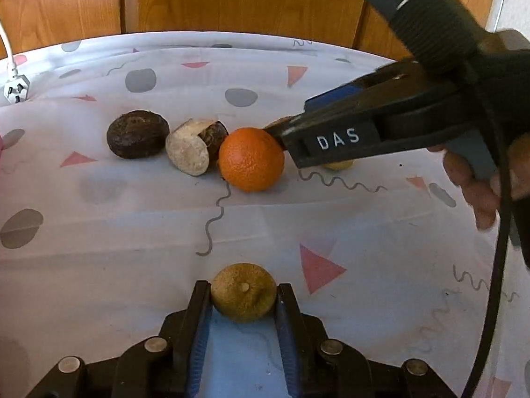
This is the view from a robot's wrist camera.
From which side should air be blown at the white cloth near [150, 227] to move it toward the photo's middle, left or right? left
If you cropped inward from the right edge of this photo, which would be cut off first, the orange near [252, 159] or the dark round fruit near [137, 134]? the orange
From the camera's view, the orange near [252, 159] is not on which side of the dark round fruit near [137, 134]: left or right? left
